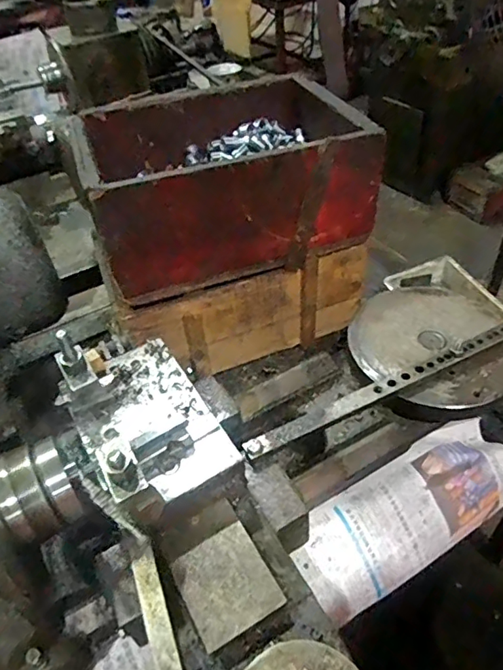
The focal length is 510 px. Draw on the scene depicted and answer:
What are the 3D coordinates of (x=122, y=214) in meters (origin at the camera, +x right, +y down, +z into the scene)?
(-0.139, -0.129, 0.544)

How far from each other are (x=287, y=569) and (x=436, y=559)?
23.1 centimetres

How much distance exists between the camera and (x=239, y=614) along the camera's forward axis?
0.381 metres

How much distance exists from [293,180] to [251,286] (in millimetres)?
151

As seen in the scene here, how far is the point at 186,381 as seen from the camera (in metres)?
0.497

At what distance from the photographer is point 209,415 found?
465 millimetres

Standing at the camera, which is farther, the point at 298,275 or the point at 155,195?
the point at 298,275

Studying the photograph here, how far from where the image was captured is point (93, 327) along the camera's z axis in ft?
2.896

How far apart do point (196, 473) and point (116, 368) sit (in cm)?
14.8

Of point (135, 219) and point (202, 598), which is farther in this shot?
point (135, 219)

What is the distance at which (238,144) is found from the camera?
0.720m

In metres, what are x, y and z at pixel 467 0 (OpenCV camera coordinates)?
(0.785, -1.219, 1.847)

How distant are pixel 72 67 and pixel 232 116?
1.938ft

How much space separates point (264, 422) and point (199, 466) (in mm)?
160

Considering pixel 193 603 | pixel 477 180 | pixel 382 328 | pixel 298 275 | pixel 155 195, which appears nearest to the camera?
pixel 193 603

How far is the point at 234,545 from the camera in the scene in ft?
1.375

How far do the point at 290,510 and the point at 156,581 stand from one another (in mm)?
131

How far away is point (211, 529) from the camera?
43.5 cm

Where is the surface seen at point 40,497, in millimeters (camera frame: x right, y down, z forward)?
(-154, 119, 371)

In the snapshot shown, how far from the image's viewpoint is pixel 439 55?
2.076 meters

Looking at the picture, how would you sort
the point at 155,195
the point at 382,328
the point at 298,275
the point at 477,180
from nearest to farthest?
the point at 155,195 → the point at 382,328 → the point at 298,275 → the point at 477,180

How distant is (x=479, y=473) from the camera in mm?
590
